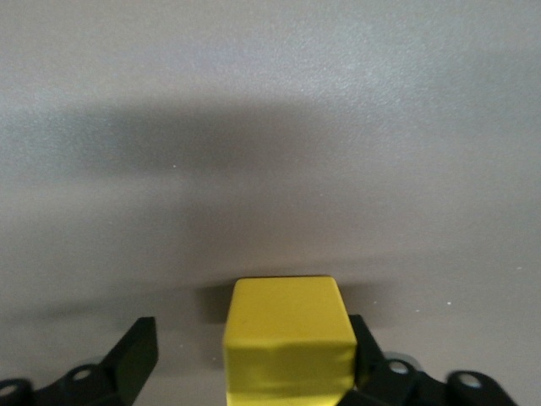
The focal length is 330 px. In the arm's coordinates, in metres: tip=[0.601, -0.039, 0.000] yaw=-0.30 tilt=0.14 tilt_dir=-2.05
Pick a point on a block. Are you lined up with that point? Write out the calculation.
Block: pixel (288, 334)
Spot straight below the gripper: (251, 323)
Offset right in the picture ≈ 0.017 m
Offset up in the picture ≈ 0.016 m (measured in the arm's xy plane; from this camera angle, the point appears below the landing spot)
Picture right, in the arm's axes = (cos(yaw), sin(yaw)) = (cos(-0.30), sin(-0.30)) = (0.955, -0.296)
Picture up, in the arm's axes = (-sin(yaw), cos(yaw)) = (0.296, 0.955)
Move = offset right × picture right + offset up × picture up = 0.017 × (0.955, -0.296) + 0.016 × (0.296, 0.955) = (0.021, 0.010) m
Goal = tip + move = (0.601, -0.039) + (0.021, 0.010) = (0.622, -0.029) m
Distance to move = √(0.021² + 0.010²) = 0.023 m
Lined up (within 0.02 m)? 0.023 ≥ 0.02, so no
